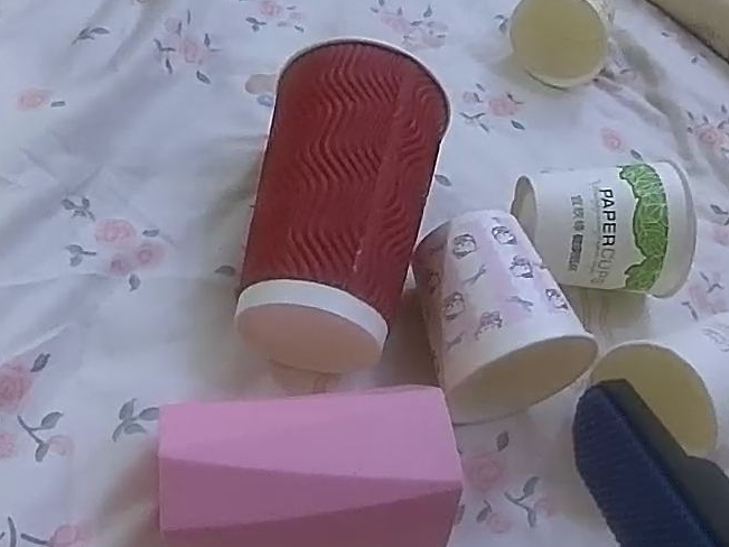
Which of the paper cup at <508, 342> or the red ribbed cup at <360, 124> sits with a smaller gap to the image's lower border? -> the paper cup
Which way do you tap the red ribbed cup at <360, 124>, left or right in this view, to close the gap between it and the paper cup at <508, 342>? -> right
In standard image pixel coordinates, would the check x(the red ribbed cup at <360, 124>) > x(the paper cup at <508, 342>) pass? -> no
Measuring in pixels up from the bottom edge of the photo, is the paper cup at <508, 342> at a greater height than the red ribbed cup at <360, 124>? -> no
